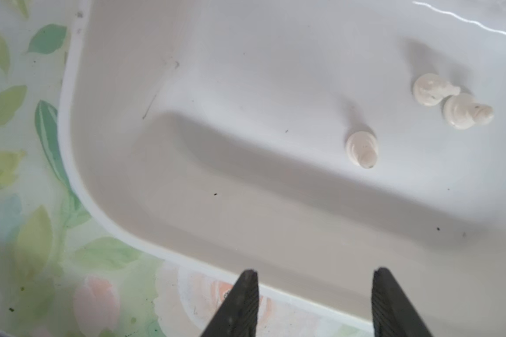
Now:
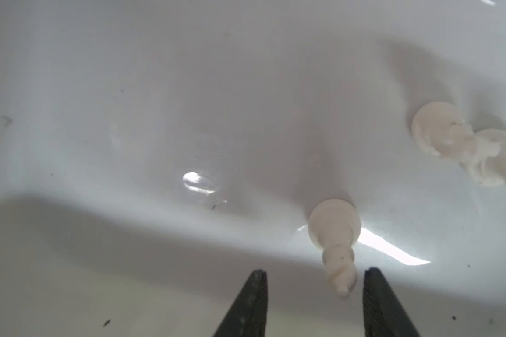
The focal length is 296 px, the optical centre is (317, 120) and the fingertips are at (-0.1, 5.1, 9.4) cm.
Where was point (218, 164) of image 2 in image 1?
[292, 104]
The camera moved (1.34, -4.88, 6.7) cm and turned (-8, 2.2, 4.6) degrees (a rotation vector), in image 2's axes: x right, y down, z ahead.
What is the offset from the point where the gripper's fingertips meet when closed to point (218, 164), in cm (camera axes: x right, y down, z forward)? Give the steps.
Same point in image 1: (292, 104)
Lens distortion: small
Corrected for the turn = (292, 104) rotated by (8, -2.2, -4.6) degrees = (277, 64)
Shift in y = 64 - 164 = -100 px
Pixels from centre = 64 - 120 = -56 px
Depth = (focal length × move down - pixels from centre × move ahead) / shift = (296 × (-4.88) - (-56) × 6.7) / (-100) = (-1444.48 - (-375.2)) / (-100) = -1069.28 / (-100) = 10.7 cm
Right of the camera = (x - centre x) × depth / focal length = (218 - 317) × 10.7 / 296 = -3.6 cm
Down from the camera = (y - centre y) × depth / focal length = (164 - 120) × 10.7 / 296 = 1.6 cm
Offset = (right, down, depth) - fingertips = (-3.6, 1.6, 10.7) - (-0.1, 5.1, 9.4) = (-3.5, -3.5, 1.3) cm
Between the fingers? no
